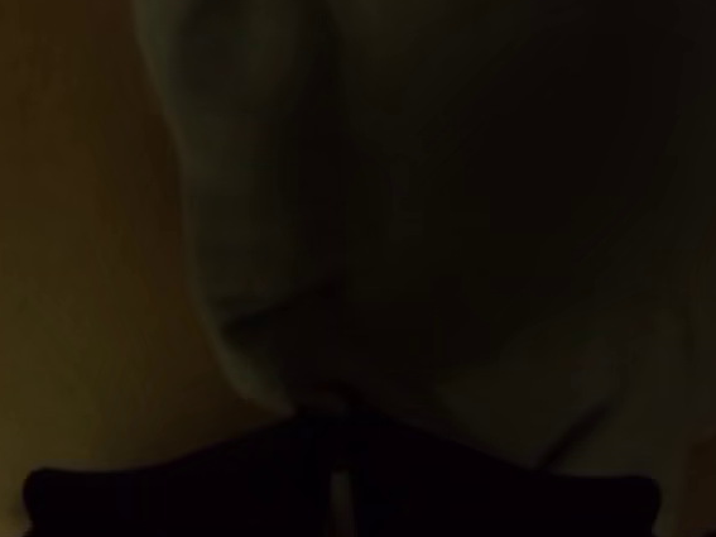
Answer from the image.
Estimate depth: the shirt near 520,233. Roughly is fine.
11 centimeters

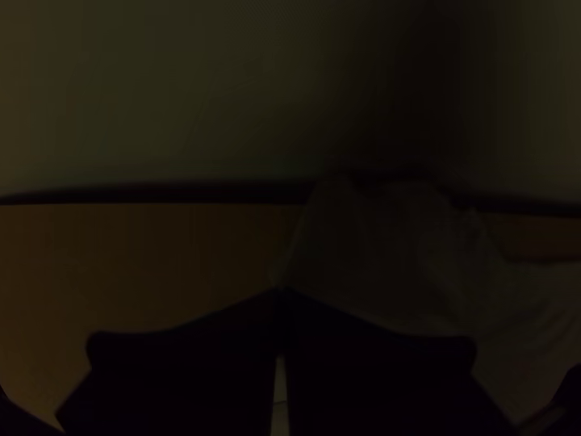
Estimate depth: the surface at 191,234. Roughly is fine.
20 centimeters

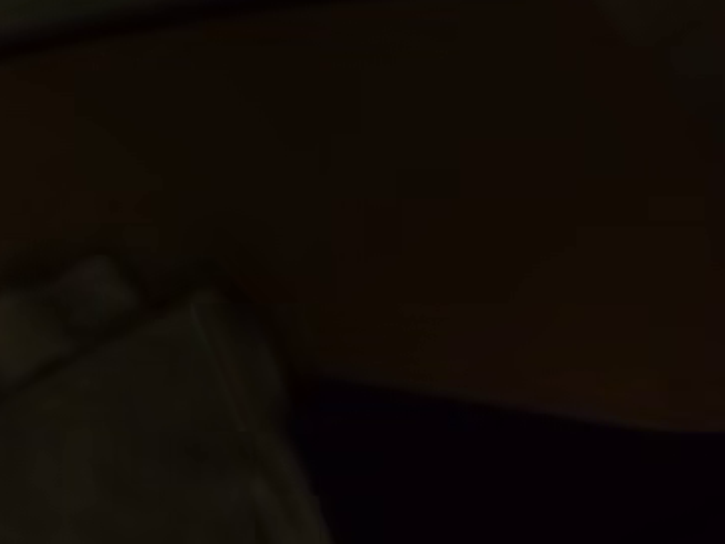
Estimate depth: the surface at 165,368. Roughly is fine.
30 centimeters

